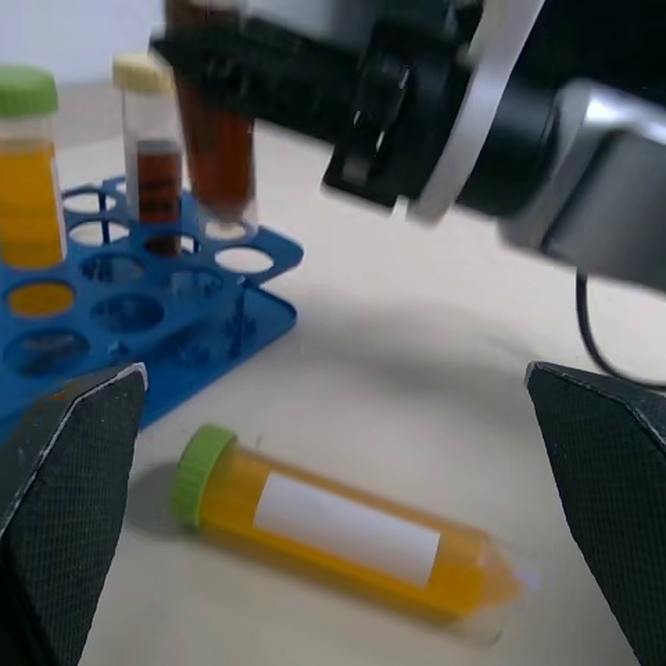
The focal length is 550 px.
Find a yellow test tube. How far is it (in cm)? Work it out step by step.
Position in the image: (440, 569)
Opposite edges: (333, 584), (368, 494)
Size in pixels = √((368 − 333)² + (584 − 494)²) = 97 px
Actual size ≈ 3.2 cm
Depth = focal length × actual size / size in pixels = 550 × 3.2 / 97 = 18.1 cm
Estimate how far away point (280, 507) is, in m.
0.178
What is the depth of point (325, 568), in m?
0.184
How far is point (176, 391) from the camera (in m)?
0.239
